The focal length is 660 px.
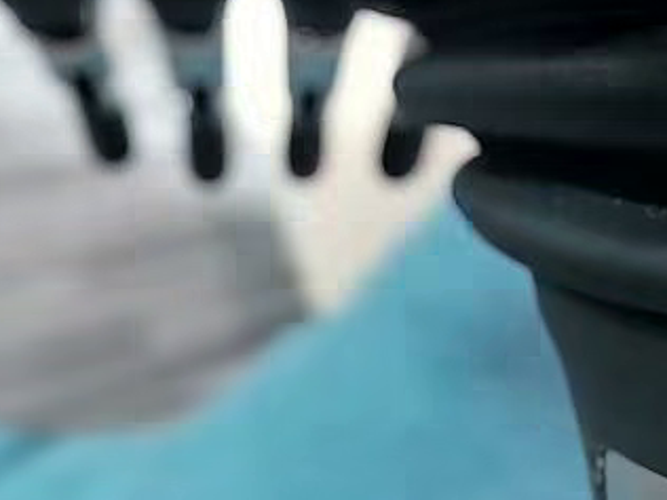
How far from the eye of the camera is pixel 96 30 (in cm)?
12.3

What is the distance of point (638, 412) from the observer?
78 mm

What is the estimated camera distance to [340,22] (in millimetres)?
120

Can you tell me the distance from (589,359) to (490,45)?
0.04m

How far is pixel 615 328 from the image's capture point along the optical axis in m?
0.08

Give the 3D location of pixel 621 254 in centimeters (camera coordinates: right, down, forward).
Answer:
(2.8, 0.1, 6.6)

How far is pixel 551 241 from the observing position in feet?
0.24

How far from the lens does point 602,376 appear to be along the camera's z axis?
8.0 centimetres

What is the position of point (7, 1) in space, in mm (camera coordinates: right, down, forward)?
(-52, -40, 105)

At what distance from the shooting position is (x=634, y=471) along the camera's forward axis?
8.3 centimetres

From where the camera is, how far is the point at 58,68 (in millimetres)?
136

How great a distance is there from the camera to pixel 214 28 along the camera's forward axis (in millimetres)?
120

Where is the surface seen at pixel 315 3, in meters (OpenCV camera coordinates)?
(-0.003, -0.039, 0.107)
